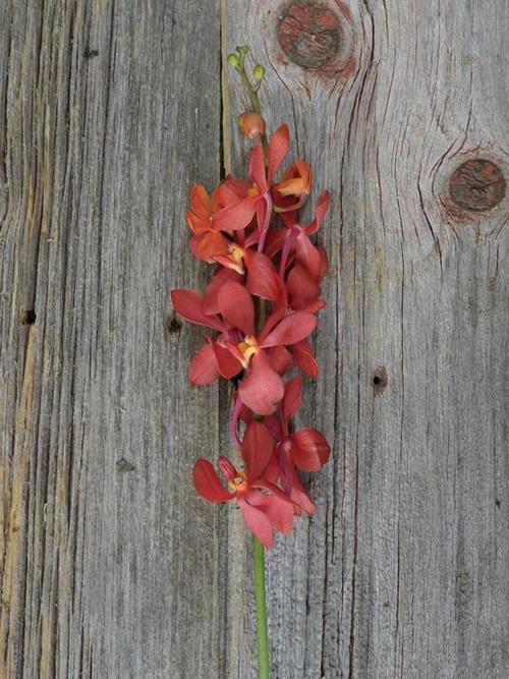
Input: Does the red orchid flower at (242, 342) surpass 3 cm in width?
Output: Yes
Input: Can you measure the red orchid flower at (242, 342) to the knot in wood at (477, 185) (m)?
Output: 0.140 m
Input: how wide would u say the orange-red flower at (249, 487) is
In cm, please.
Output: 4.0 cm
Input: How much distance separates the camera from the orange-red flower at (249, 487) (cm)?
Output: 56.8 cm
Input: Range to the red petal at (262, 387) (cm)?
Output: 56.5 cm
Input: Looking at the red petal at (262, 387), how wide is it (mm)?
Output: 18 mm
